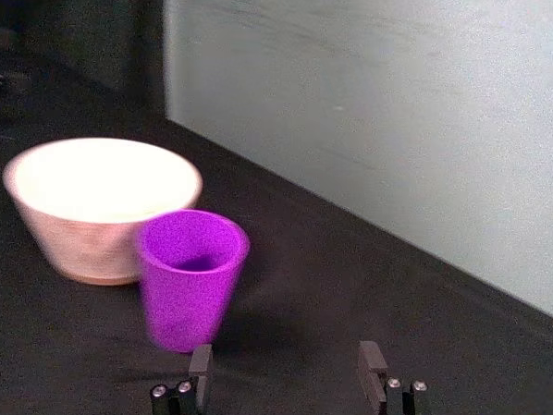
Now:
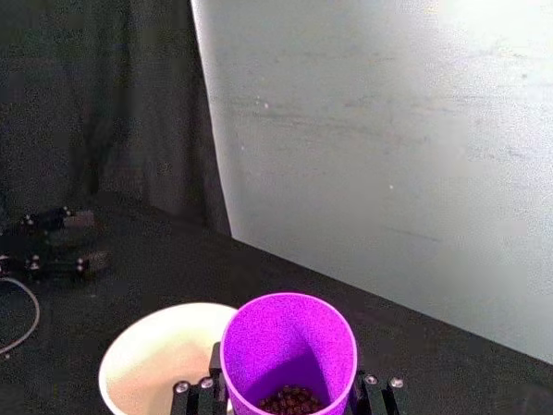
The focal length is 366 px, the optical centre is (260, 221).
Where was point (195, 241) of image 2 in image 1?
[131, 115]
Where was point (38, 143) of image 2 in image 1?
out of view
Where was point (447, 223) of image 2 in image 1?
[380, 151]
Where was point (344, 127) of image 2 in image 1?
[306, 36]
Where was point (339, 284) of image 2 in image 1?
[274, 174]
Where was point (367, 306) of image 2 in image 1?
[296, 194]
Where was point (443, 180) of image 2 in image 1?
[386, 108]
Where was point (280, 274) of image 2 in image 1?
[217, 156]
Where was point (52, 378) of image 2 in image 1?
out of view
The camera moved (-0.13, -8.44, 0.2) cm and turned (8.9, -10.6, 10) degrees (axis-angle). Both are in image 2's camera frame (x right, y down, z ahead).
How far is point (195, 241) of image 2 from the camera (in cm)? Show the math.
Same point in image 1: (131, 115)
Lens distortion: small
With the camera's turn undone = (131, 115) rotated by (-8.9, 10.6, -10) degrees = (195, 194)
Parallax in y = 194 - 241 = -47 px
Pixels from centre = 194 - 221 = -27 px
Depth = (focal length * move down - pixels from centre * move ahead) / parallax = (366 * (-8.44) - (-27) * 0.2) / (-47) = (-3089.04 - (-5.4)) / (-47) = -3083.64 / (-47) = 65.6 cm
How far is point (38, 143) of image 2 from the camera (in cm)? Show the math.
Same point in image 1: out of view, so can't triangulate
Depth ~ 79.8 cm
